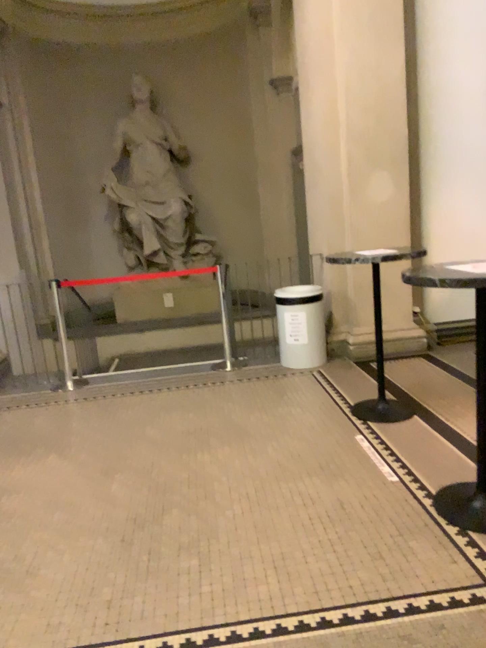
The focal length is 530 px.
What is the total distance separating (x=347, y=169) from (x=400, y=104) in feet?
2.35

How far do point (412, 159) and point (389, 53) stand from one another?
0.93 m

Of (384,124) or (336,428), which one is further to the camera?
(384,124)

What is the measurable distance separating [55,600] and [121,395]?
2.61 meters

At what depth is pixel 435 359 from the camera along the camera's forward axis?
479cm

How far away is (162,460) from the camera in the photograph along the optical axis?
130 inches

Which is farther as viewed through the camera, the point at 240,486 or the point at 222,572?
the point at 240,486

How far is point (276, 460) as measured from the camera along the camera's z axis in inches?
124

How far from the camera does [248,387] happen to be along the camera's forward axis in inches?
181

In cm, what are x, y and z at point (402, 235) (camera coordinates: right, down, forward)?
(149, -76, 495)

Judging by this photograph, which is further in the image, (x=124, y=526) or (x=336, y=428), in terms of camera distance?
(x=336, y=428)

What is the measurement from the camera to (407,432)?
3340 millimetres

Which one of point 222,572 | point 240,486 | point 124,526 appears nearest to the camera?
point 222,572

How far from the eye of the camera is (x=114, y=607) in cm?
205

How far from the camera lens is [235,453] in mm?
3312

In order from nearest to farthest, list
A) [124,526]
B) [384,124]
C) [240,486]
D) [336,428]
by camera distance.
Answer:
1. [124,526]
2. [240,486]
3. [336,428]
4. [384,124]

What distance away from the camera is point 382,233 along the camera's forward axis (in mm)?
4922

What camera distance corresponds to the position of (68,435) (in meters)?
3.84

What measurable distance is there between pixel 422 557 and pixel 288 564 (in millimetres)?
545

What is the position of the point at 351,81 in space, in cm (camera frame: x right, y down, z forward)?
(98, -209, 473)

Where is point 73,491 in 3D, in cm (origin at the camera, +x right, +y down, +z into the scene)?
(-95, 98, 301)

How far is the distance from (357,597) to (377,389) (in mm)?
2044

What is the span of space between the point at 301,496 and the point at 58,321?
3.12 m
